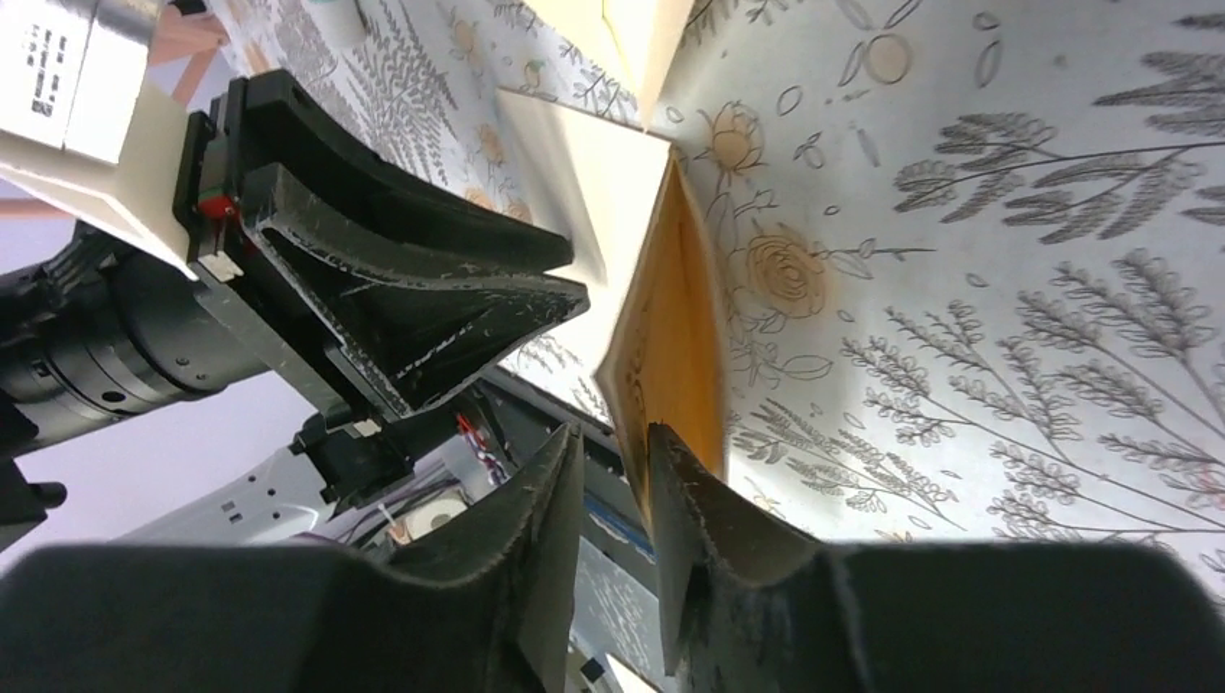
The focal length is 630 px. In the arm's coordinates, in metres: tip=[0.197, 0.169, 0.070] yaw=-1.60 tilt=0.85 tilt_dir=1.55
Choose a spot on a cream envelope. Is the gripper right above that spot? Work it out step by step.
Cream envelope: pixel (601, 176)
Spot straight below the gripper: (791, 299)
Offset right in the image ≈ -0.081 m
Offset up in the image ≈ 0.000 m
Image right, in the arm's axes = (cos(yaw), sin(yaw)) = (cos(-1.60), sin(-1.60)) = (-0.029, -1.000)
Image up, in the arm's axes = (-sin(yaw), cos(yaw)) = (1.000, -0.029)
Move = offset right * image right + offset up * image up = -0.081 * (-0.029, -1.000) + 0.000 * (1.000, -0.029) = (0.002, 0.081) m
New position = tip + move = (0.197, 0.169) + (0.002, 0.081) = (0.199, 0.250) m
Length of the move = sqrt(0.002^2 + 0.081^2) = 0.081 m
Lined up (within 0.02 m)? 0.081 >= 0.02, so no
